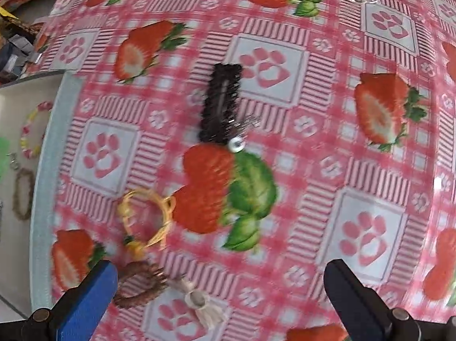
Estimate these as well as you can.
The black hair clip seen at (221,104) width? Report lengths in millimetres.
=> 30 millimetres
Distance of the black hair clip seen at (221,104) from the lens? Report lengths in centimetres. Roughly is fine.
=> 20 centimetres
